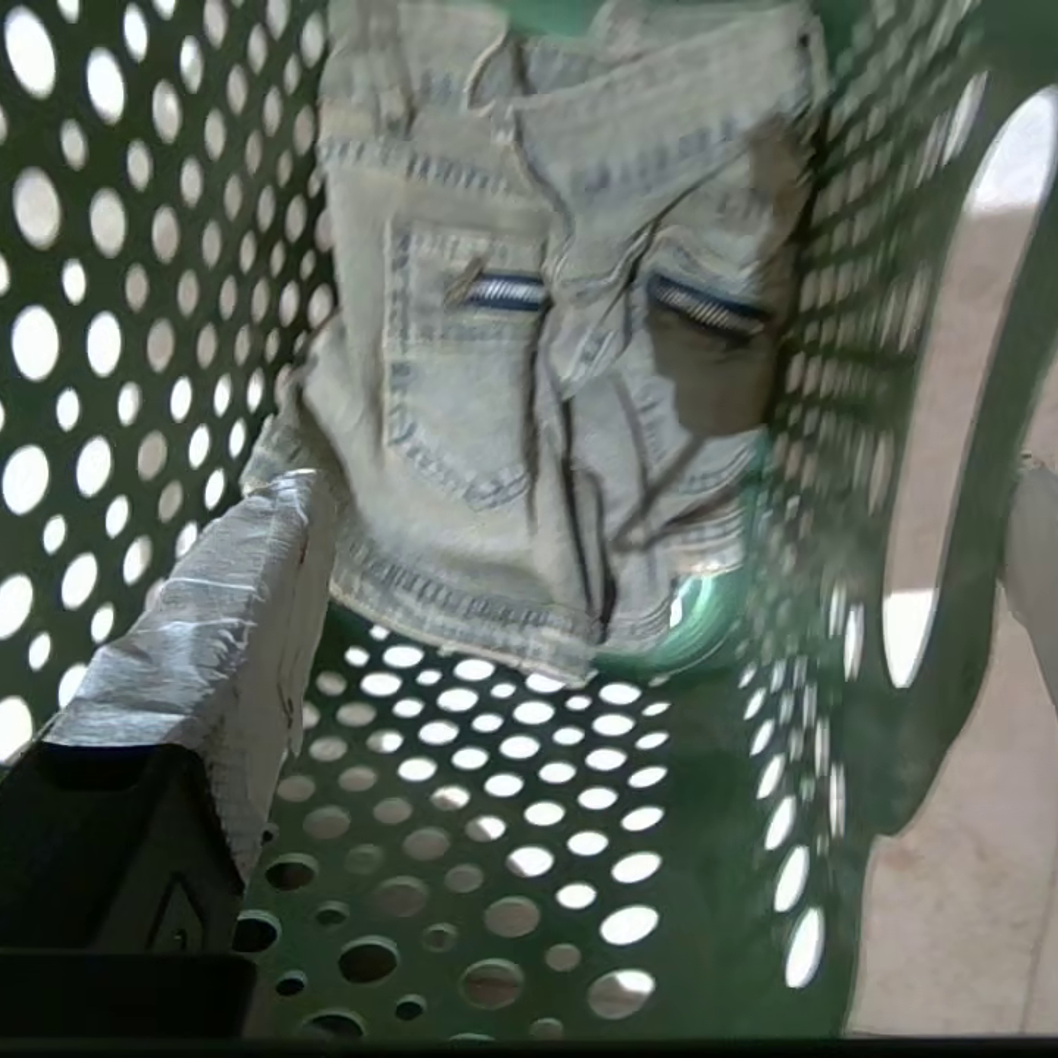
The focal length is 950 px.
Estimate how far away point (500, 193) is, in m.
0.413
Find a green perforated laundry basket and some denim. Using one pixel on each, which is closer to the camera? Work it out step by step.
Green perforated laundry basket: pixel (562, 864), depth ~ 33.4 cm
Denim: pixel (522, 406), depth ~ 43.2 cm
Compare the depths: 33.4 < 43.2
Closer: green perforated laundry basket
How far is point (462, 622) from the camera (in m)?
0.444
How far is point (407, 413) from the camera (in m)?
0.424
